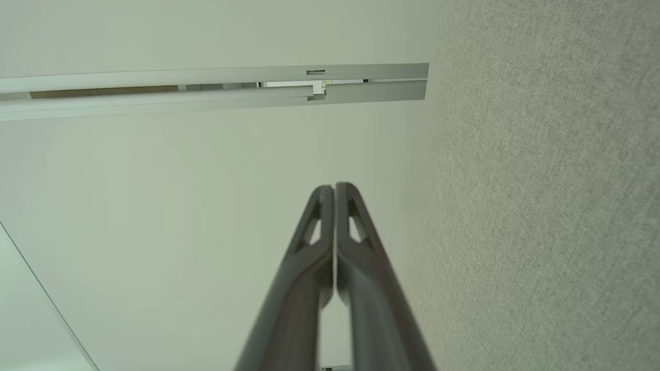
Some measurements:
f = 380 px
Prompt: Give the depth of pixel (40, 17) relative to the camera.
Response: 61.8cm.

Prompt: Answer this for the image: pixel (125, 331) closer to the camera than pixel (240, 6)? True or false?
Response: False.

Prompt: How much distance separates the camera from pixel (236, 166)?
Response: 81.5cm.

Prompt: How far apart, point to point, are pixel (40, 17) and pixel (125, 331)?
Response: 86.5cm.

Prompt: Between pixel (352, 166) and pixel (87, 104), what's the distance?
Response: 54.2cm.

